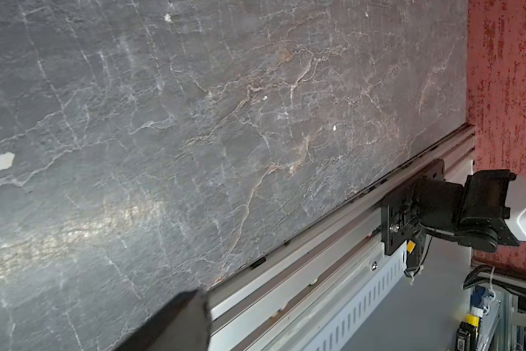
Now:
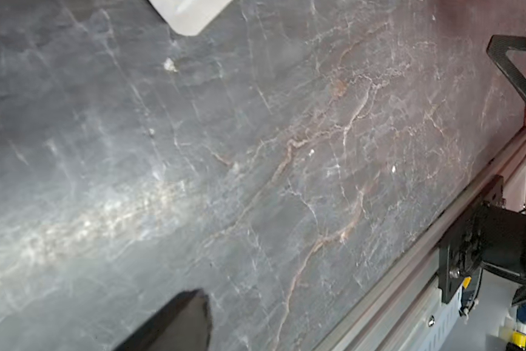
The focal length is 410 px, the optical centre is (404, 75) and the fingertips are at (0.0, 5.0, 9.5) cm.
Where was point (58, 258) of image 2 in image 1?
[101, 123]
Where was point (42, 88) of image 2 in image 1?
[97, 19]
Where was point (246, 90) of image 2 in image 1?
[217, 44]
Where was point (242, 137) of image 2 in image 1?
[214, 75]
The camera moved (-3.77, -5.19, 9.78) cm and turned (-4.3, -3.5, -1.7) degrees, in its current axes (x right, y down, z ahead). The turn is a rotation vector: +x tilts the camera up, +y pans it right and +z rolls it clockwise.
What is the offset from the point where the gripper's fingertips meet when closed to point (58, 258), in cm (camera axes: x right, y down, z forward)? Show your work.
In image 1: (101, 123)
Lens distortion: small
Without the rotation = (101, 123) rotated by (4.3, 3.5, 1.7) degrees = (139, 82)
Shift in y = 82 - 258 = -176 px
Pixels from centre = 82 - 75 = 7 px
Depth = (focal length × move down - pixels from centre × move ahead) / shift = (410 × (-5.19) - 7 × 9.78) / (-176) = (-2127.9 - 68.46) / (-176) = -2196.36 / (-176) = 12.5 cm
Right of the camera ≈ -10.6 cm
Down from the camera ≈ 5.2 cm
From the fingertips = (right, down, depth) - fingertips = (-10.6, 5.2, 12.5) - (0.0, 5.0, 9.5) = (-10.6, 0.2, 3.0) cm
Would the fingertips close on that exact spot? no
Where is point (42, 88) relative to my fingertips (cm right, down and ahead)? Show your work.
In image 1: (97, 19)
Lens distortion: small
Without the rotation = (97, 19) rotated by (4.3, 3.5, 1.7) degrees = (133, -18)
Shift in y = -18 - 88 = -106 px
Pixels from centre = -18 - 75 = -93 px
Depth = (focal length × move down - pixels from centre × move ahead) / shift = (410 × (-5.19) - (-93) × 9.78) / (-106) = (-2127.9 - (-909.54)) / (-106) = -1218.36 / (-106) = 11.5 cm
Right of the camera = (x - centre x) × depth / focal length = (42 - 404) × 11.5 / 410 = -10.2 cm
Down from the camera = (y - centre y) × depth / focal length = (88 - 75) × 11.5 / 410 = 0.4 cm
From the fingertips = (right, down, depth) - fingertips = (-10.2, 0.4, 11.5) - (0.0, 5.0, 9.5) = (-10.2, -4.6, 2.0) cm
Would the fingertips close on that exact spot? no
